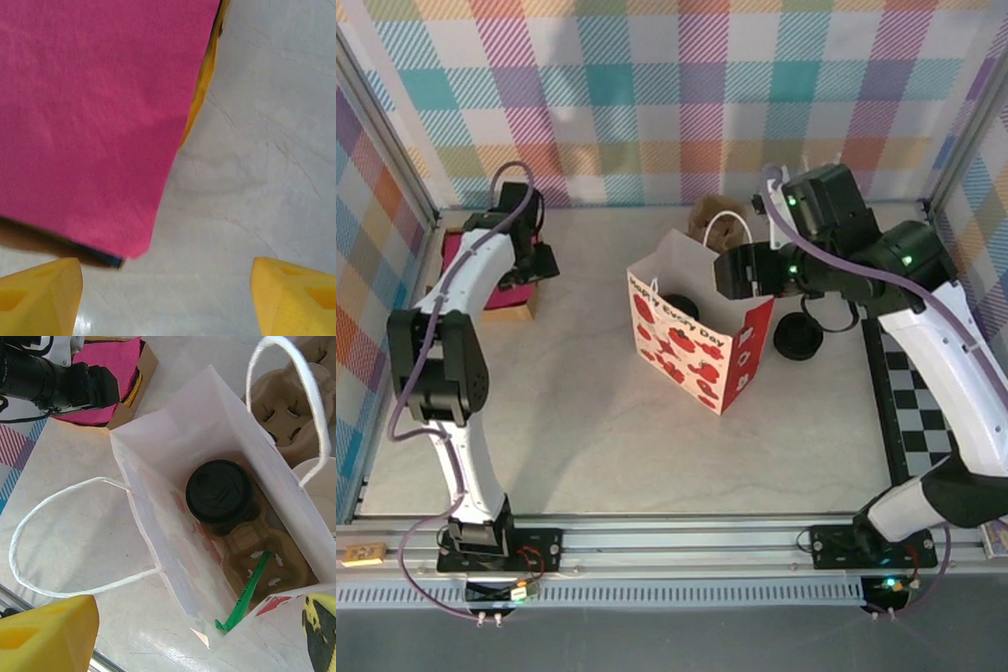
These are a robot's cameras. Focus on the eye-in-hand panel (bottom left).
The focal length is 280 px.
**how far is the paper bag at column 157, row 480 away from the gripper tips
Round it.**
0.26 m

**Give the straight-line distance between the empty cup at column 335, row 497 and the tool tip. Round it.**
0.33 m

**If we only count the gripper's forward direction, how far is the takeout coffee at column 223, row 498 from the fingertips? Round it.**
0.24 m

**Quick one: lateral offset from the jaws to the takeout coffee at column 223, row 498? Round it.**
0.03 m right

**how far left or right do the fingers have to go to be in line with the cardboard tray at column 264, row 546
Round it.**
0.10 m right

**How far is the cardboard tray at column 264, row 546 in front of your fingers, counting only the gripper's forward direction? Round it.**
0.28 m

